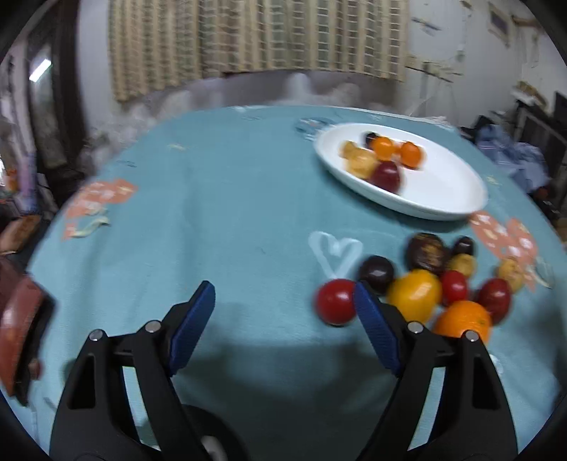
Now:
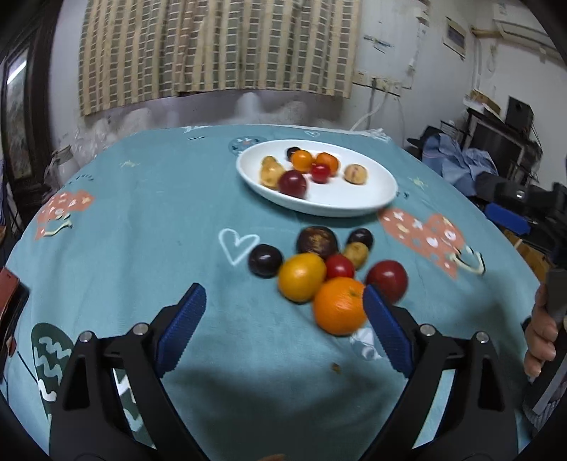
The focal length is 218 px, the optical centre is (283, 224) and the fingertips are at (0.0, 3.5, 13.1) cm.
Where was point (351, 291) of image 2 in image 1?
[479, 319]
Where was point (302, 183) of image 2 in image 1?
[397, 176]
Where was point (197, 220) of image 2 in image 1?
[278, 218]
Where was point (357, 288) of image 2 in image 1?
[483, 314]
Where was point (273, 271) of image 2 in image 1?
[383, 289]
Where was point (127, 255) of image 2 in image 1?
[187, 264]
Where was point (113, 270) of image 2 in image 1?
[169, 285]
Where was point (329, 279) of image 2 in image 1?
[451, 302]
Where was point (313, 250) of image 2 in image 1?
[427, 264]
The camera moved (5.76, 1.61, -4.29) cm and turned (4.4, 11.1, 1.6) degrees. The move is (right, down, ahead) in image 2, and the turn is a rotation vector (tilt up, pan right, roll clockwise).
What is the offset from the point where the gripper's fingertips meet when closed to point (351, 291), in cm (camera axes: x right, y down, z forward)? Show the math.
Match in image 1: (479, 319)
Lens distortion: too large to triangulate
Estimated depth ≈ 14.6 cm
Right of the camera ≈ 4.9 cm
Down from the camera ≈ 4.8 cm
From the fingertips = (right, down, depth) - fingertips = (4.9, 4.8, 14.6) - (0.0, 3.5, 13.1) = (4.9, 1.3, 1.5) cm
Between the fingers? maybe
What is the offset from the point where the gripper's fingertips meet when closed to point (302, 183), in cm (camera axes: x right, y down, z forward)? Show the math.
Match in image 1: (397, 176)
Lens distortion: too large to triangulate
Estimated depth ≈ 27.1 cm
Right of the camera ≈ 2.5 cm
Down from the camera ≈ -5.3 cm
From the fingertips = (right, down, depth) - fingertips = (2.5, -5.3, 27.1) - (0.0, 3.5, 13.1) = (2.5, -8.8, 14.0) cm
Between the fingers? no
